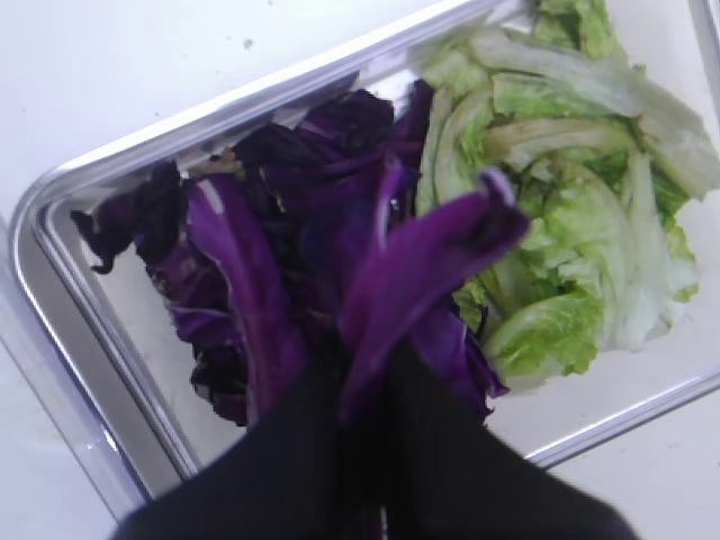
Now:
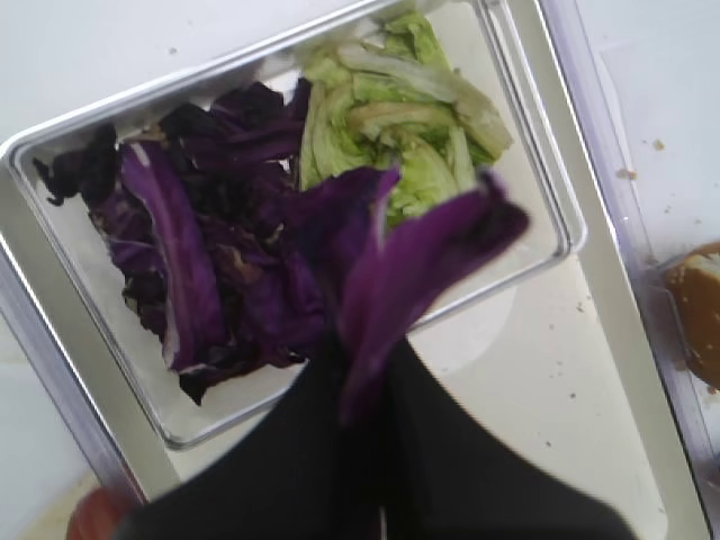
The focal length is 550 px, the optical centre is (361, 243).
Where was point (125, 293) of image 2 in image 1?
[195, 379]
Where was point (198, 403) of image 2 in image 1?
hidden
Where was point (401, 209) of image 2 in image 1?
[555, 269]
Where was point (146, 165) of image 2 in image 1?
[219, 212]
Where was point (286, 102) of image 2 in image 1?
[397, 115]
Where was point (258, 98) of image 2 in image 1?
[361, 111]
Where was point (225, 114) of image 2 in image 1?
[320, 136]
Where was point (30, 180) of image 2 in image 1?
[67, 243]
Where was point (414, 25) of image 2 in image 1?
[583, 3]
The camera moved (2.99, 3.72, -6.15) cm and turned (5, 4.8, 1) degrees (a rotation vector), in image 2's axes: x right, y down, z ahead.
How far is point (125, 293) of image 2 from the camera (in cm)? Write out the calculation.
In image 1: (195, 379)
Lens distortion: small
Without the rotation = (195, 379) rotated by (-5, -4.8, -1) degrees = (141, 440)
Disparity in y = 440 - 293 = 147 px
Pixels from centre = 440 - 243 = 197 px
Depth = (focal length * move down - pixels from centre * move ahead) / disparity = (550 * 3.72 - 197 * (-6.15)) / 147 = (2046 - (-1211.55)) / 147 = 3257.55 / 147 = 22.2 cm
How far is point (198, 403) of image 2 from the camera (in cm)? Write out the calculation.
In image 1: hidden, so can't triangulate
Depth ≈ 24.0 cm
